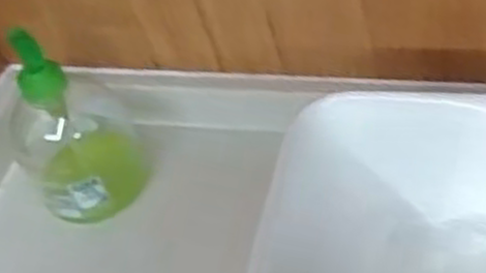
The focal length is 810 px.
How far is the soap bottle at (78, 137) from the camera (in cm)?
60.1
